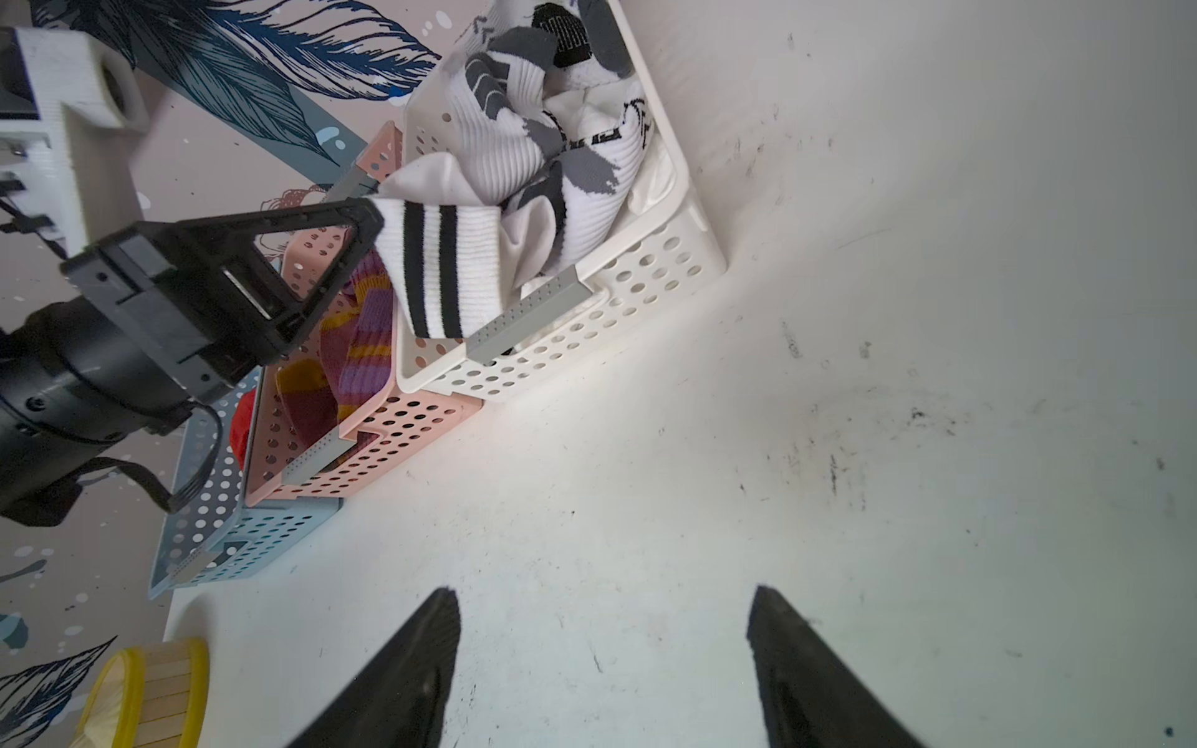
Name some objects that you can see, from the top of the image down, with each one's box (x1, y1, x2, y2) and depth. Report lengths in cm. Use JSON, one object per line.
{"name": "white plastic basket", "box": [395, 0, 726, 400], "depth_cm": 21.1}
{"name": "gray and white sock", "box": [447, 27, 565, 205], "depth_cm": 29.4}
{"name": "gray and white sock", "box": [507, 80, 651, 276], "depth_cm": 25.7}
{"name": "pink plastic basket", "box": [245, 122, 483, 507], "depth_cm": 31.8}
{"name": "blue plastic basket", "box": [149, 369, 342, 599], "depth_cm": 35.4}
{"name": "yellow wooden basket", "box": [70, 638, 208, 748], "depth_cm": 43.9}

